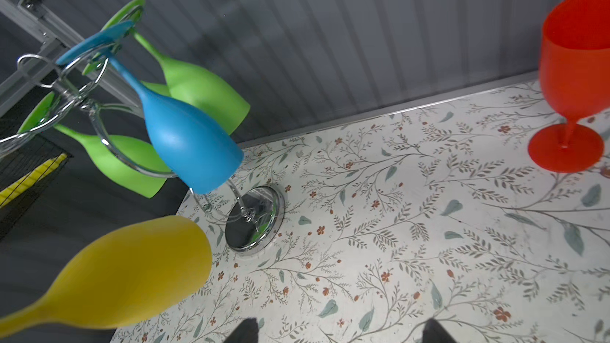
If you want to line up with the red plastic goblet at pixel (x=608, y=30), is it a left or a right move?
right
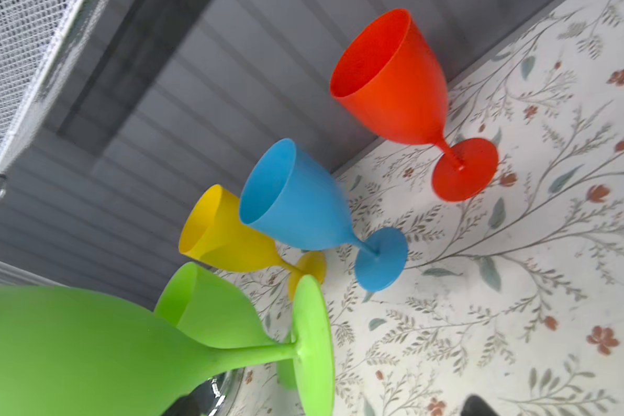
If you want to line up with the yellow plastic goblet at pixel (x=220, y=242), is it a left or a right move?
left
